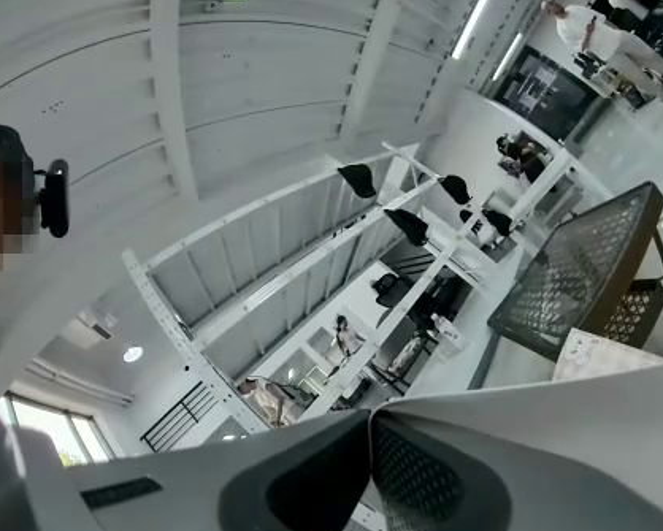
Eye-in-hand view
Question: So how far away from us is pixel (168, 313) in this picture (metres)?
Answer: Approx. 0.744 metres.

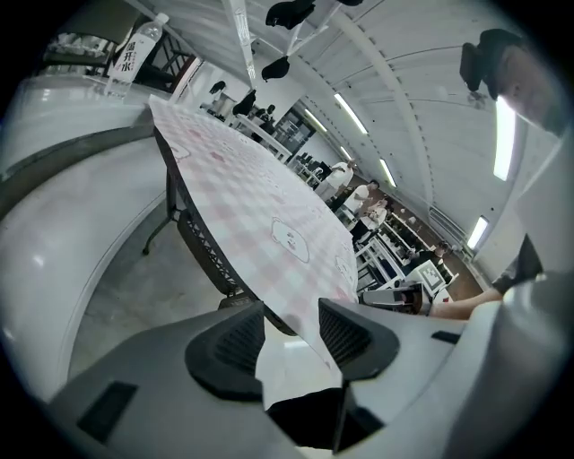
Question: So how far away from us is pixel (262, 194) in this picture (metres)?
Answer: Approx. 0.245 metres.

